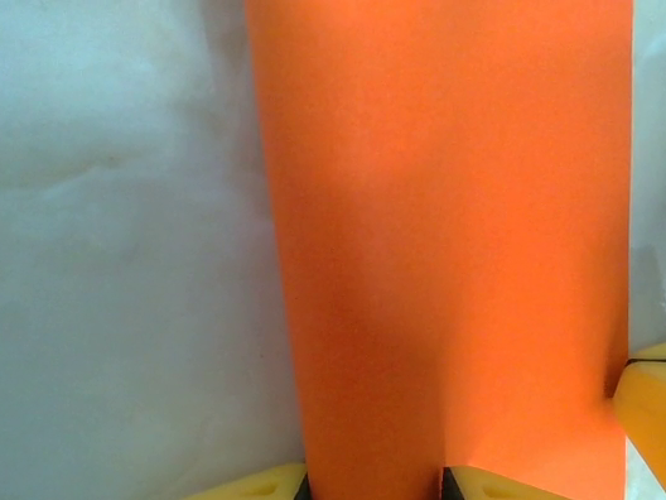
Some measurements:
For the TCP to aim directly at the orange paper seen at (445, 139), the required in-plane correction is 1 centimeter to the right and 6 centimeters up.
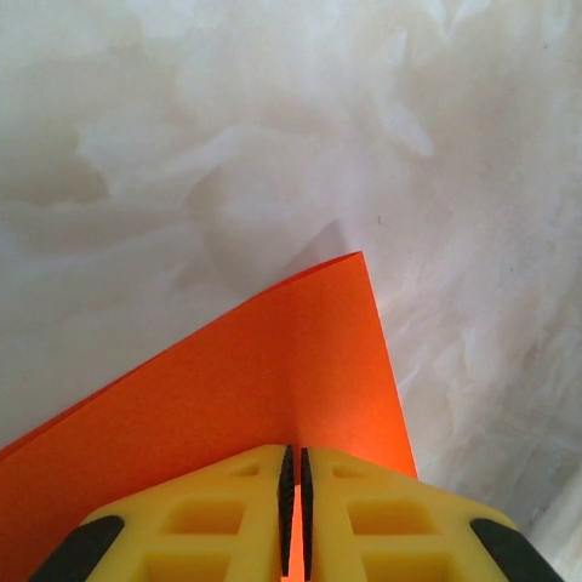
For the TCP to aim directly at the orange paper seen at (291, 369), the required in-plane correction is 0 centimeters to the left and 2 centimeters up.
